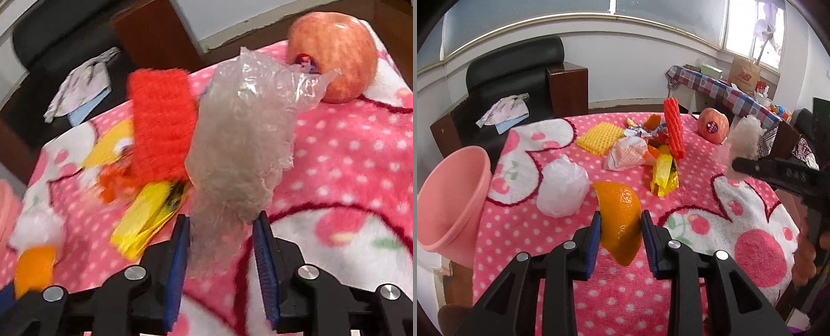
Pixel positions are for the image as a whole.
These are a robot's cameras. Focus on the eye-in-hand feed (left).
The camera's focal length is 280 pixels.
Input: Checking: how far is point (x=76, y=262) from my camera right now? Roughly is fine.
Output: about 244 mm
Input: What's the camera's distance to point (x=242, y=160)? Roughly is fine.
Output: about 97 mm
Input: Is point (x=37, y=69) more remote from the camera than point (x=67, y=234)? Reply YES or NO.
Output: YES
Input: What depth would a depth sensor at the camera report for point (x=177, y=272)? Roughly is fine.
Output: about 87 mm
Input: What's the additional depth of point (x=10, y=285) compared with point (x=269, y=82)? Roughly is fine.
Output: about 87 mm
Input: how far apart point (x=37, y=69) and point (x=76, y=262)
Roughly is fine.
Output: about 1199 mm
